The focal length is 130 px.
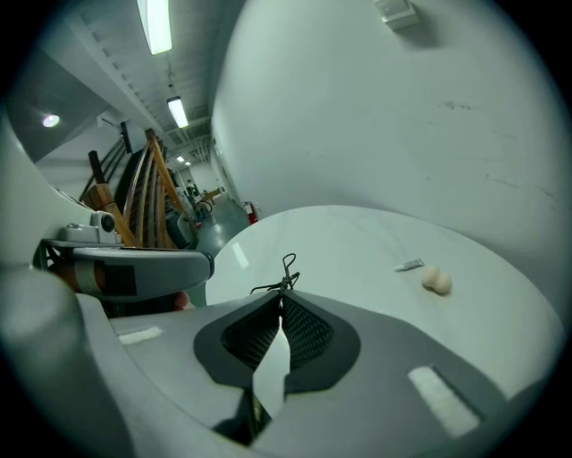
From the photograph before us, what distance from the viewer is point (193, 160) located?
135.92 inches

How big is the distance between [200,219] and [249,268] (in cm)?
364.2

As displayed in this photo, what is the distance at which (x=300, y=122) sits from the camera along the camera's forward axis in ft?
1.75

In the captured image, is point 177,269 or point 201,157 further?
point 201,157

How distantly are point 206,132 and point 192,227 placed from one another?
268.0 cm

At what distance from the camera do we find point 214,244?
2064mm

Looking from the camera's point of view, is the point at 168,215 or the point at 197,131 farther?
the point at 197,131

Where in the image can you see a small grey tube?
(409, 266)

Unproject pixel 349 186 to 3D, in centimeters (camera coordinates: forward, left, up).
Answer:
(49.5, -26.0, 15.6)

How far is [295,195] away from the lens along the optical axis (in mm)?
874

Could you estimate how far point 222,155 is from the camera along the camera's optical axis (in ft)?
8.33

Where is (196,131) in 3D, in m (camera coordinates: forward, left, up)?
(2.734, 2.263, 2.434)

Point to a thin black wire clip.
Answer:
(283, 275)

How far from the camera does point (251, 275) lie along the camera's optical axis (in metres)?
0.31

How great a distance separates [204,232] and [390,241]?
301.5cm

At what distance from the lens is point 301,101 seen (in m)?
0.46

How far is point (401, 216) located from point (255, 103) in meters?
1.07

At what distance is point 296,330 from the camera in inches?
3.25
